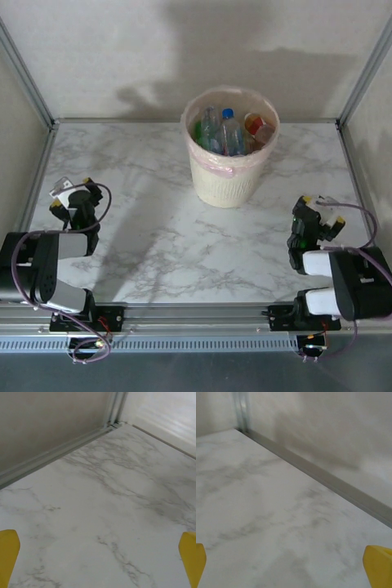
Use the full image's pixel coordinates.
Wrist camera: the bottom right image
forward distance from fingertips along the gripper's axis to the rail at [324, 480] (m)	0.256
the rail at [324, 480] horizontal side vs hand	right
